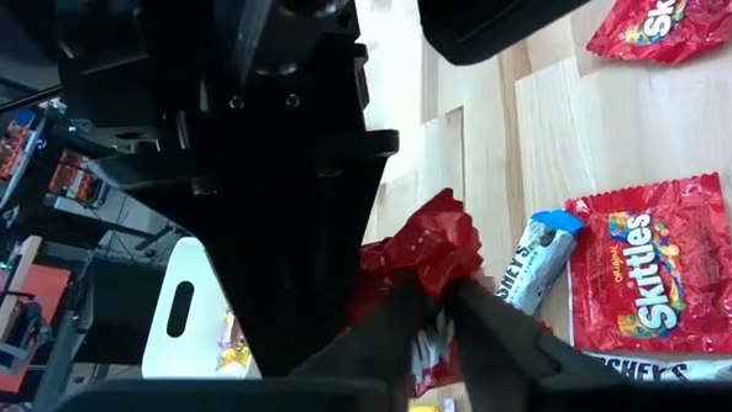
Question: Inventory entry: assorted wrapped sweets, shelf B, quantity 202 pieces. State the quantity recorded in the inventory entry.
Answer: 202 pieces

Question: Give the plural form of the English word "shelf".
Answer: The plural of "shelf" is "shelves".

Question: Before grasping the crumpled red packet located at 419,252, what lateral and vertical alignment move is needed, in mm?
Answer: left 4, up 12

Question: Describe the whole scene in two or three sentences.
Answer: A black gripper reaches over a light wooden surface with wrapped sweets scattered on it, and a crumpled red wrapper is by its fingers. A white container with a slot in its side stands to the left. Behind it is a cluttered room with dark equipment and some orange-red items.

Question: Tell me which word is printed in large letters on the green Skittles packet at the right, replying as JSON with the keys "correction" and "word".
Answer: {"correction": "The Skittles packet at the right is red, not green.", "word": "Skittles"}

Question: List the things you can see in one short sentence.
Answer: Red Skittles packets, Hershey's wrappers, a white container with a handle slot, a black gripper and a light wooden surface are in view.

